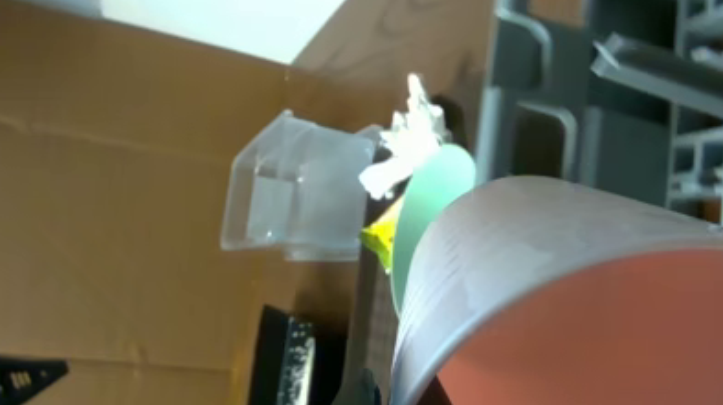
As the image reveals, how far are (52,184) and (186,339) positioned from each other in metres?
0.357

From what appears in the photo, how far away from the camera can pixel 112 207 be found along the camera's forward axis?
1.063 m

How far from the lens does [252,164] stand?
0.837 meters

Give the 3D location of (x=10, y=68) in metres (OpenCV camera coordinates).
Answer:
(-0.594, -0.227, 1.015)

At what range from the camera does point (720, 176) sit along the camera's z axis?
221 mm

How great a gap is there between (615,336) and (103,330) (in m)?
1.060

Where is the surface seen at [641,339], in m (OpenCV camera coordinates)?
(0.060, 0.030, 0.126)

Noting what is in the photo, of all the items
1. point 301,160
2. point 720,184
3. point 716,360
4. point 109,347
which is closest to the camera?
point 716,360

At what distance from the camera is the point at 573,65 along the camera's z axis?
23.6cm

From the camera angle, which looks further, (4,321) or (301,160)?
(4,321)

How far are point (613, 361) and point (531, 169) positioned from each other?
12.1cm

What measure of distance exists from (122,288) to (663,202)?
994mm

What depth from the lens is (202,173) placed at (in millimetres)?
1127

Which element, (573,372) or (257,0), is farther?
(257,0)

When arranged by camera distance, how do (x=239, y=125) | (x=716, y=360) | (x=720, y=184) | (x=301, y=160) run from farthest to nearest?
(x=239, y=125), (x=301, y=160), (x=720, y=184), (x=716, y=360)

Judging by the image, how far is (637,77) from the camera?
179 millimetres

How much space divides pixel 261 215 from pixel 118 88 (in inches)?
16.82

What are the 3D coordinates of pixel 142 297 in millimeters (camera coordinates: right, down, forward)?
(-389, 169, 1070)

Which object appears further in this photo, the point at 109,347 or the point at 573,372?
the point at 109,347

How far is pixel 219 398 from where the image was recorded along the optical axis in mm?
1109

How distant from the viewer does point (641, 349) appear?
126 mm

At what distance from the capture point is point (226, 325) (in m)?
1.122

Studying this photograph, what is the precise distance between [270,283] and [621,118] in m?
0.821
